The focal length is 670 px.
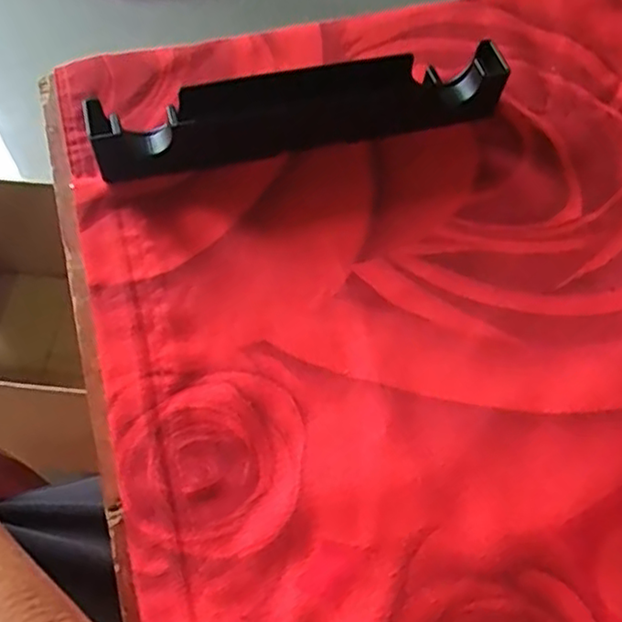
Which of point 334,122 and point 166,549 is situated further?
point 334,122

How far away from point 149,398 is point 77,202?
0.329ft

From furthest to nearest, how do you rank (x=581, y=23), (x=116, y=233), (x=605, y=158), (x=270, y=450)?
(x=581, y=23), (x=605, y=158), (x=116, y=233), (x=270, y=450)

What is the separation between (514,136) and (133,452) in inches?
9.33

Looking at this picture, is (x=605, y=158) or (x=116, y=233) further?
(x=605, y=158)

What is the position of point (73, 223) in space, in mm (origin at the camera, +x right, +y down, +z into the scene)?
(-105, -39, 295)

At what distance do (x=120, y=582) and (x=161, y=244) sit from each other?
13.8 cm

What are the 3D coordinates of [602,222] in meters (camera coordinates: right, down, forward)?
(0.137, -0.041, 0.313)

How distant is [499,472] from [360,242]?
11.5 centimetres

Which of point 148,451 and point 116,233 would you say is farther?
point 116,233

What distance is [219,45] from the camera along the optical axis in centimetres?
35.1

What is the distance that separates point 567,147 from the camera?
0.334 m

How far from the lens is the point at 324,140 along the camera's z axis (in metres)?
0.324

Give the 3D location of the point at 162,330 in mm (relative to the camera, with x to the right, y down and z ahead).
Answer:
(-61, 8, 275)

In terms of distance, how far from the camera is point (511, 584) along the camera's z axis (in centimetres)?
23.0

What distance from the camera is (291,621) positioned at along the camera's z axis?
0.225m

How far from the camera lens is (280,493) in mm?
244

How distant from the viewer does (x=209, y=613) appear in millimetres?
224

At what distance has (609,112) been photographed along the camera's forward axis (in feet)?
1.136

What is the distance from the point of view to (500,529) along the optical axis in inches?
9.37

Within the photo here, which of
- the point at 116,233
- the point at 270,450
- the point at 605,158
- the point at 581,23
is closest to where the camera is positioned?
the point at 270,450

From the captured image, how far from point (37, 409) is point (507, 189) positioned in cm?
46.5
